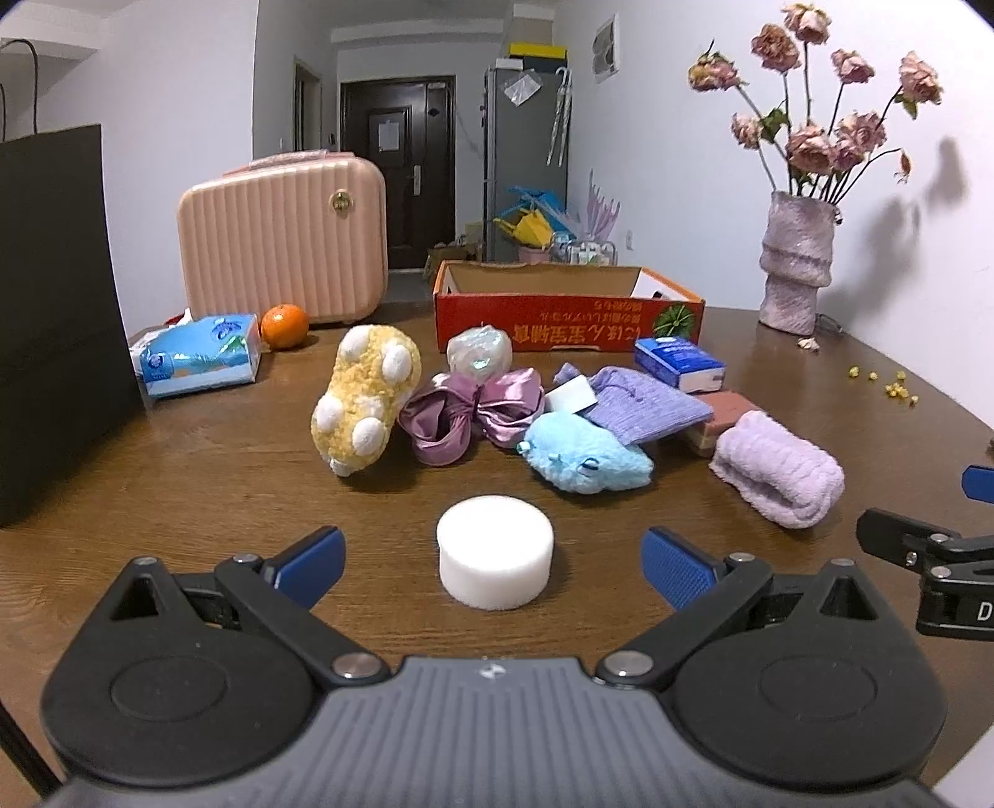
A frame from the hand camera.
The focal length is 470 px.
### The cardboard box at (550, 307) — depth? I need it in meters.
I'd say 0.508 m.

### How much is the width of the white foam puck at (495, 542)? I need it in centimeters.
That'd be about 5.5 cm.

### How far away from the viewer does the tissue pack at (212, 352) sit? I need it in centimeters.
Estimated at 42.4 cm.

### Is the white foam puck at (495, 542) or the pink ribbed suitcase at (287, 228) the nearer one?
The white foam puck is in front.

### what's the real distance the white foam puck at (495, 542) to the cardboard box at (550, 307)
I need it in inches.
About 13.7 in apart.

